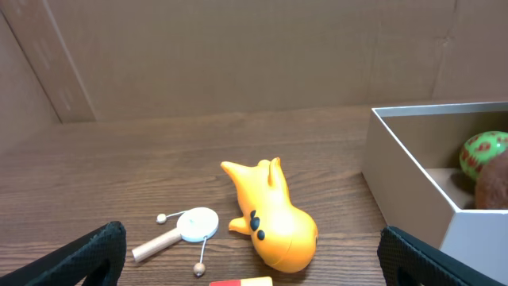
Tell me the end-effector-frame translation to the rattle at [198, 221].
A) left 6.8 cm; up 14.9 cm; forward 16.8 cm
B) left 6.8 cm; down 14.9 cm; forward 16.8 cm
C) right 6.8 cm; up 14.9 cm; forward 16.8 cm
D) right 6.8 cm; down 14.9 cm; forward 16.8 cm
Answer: B
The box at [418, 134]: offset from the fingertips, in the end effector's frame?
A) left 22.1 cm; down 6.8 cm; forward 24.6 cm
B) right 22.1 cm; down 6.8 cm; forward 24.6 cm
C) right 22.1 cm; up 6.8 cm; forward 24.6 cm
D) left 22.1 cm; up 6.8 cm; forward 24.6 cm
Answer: B
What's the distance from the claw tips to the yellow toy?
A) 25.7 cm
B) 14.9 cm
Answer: B
